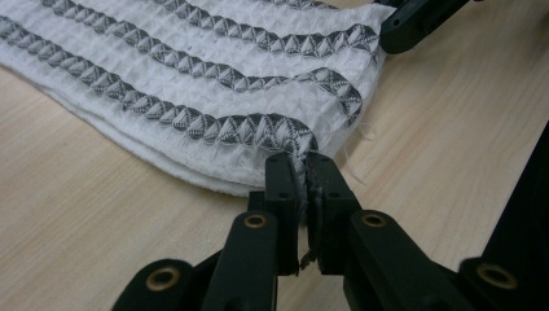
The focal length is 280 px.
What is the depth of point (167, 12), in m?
0.191
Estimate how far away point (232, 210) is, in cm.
12.0
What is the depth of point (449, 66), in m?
0.161
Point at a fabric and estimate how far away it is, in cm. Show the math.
Position in the image: (218, 83)
Endpoints: (53, 97), (369, 97)
Size in the image = 369 − 53 = 316 px
Real size ≈ 17.8 cm
Distance = focal length × real size ÷ size in the image = 280 × 17.8 ÷ 316 = 15.8 cm
